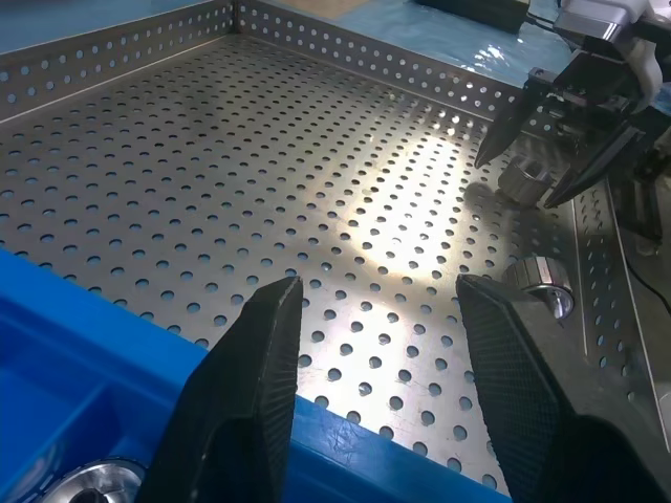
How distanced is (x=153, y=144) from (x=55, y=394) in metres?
0.203

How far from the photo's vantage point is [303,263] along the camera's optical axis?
238 millimetres

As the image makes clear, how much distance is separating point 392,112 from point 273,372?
1.238ft

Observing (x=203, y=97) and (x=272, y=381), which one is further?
(x=203, y=97)

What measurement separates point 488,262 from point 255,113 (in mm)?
229

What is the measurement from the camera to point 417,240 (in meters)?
0.273

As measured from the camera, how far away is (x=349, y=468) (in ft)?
0.330

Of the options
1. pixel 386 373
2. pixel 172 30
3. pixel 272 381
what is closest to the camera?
pixel 272 381

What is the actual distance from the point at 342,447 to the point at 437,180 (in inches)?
10.51

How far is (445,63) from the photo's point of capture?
0.438 m

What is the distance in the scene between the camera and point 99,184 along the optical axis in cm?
25.5

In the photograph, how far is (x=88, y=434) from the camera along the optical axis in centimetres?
12.0

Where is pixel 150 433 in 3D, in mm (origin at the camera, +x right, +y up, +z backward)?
(-59, -57, -129)

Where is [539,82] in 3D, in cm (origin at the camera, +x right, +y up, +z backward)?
(15.2, 13.0, -30.1)

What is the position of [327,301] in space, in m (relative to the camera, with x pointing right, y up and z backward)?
(-0.004, -0.025, -0.221)

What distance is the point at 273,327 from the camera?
7.7cm

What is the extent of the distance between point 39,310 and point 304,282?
13.1 centimetres

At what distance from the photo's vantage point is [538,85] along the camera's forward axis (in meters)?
0.304

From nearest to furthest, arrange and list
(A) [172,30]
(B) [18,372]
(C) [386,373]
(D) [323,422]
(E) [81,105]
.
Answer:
(D) [323,422] → (B) [18,372] → (C) [386,373] → (E) [81,105] → (A) [172,30]

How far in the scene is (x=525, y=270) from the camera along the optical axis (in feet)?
0.753

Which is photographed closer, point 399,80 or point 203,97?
point 203,97

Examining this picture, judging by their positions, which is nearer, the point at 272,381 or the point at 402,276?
the point at 272,381
